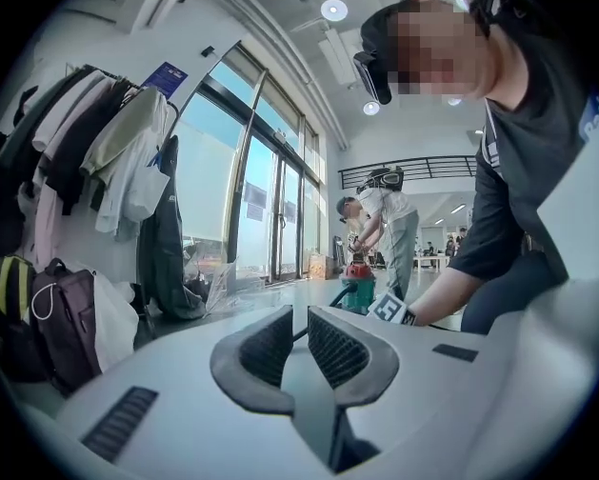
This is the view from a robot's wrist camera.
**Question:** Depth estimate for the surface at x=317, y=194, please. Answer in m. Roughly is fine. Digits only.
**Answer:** 3.9

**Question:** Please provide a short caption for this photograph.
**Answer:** Gripper view of a bright room with people

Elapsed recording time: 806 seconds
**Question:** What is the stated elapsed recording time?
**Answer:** The stated elapsed recording time is 806 seconds.

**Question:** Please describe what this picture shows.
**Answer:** A fisheye view past a pair of dark gripper jaws shows a bright room with clothes hanging on a rack at the left, tall windows, a person leaning in at the right, and another person bending over in the background.

